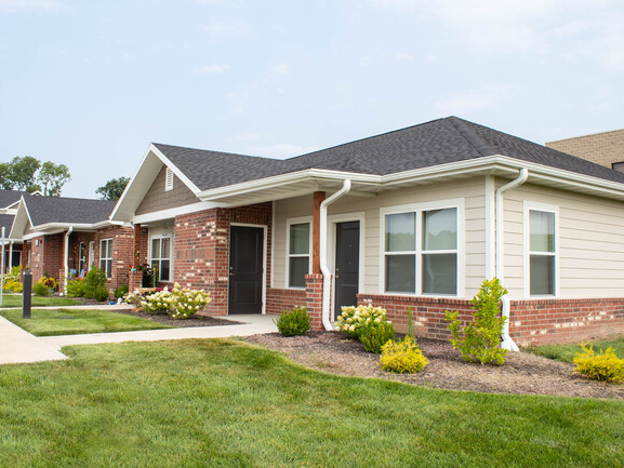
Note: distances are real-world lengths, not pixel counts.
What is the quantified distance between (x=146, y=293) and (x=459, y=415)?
11.3 metres

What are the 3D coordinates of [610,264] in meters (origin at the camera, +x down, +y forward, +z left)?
(0.59, 10.93, -5.85)

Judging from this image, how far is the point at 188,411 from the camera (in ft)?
16.0

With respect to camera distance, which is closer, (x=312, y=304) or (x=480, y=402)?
(x=480, y=402)

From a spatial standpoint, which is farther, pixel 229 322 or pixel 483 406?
pixel 229 322

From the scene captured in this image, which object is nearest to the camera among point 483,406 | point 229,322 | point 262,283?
point 483,406

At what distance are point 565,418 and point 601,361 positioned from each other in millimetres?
1926

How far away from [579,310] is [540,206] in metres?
2.17

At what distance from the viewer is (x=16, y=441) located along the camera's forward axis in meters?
4.05

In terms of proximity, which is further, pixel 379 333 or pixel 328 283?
pixel 328 283

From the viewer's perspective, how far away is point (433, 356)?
297 inches

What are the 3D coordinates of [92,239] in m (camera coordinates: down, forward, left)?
(0.23, 23.65, 9.54)

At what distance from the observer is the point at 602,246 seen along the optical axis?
423 inches

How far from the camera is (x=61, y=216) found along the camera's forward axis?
23.8 m

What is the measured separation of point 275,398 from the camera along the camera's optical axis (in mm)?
5337

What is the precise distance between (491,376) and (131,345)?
16.6 feet

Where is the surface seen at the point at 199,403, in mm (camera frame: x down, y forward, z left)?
(1585, 5104, 1050)

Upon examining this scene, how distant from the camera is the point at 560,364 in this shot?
24.1 ft

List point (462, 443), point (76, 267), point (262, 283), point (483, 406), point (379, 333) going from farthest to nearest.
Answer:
point (76, 267)
point (262, 283)
point (379, 333)
point (483, 406)
point (462, 443)

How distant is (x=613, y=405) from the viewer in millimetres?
5200

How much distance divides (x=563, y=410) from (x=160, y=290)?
1173cm

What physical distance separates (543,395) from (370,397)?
5.86ft

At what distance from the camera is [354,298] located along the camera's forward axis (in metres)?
11.3
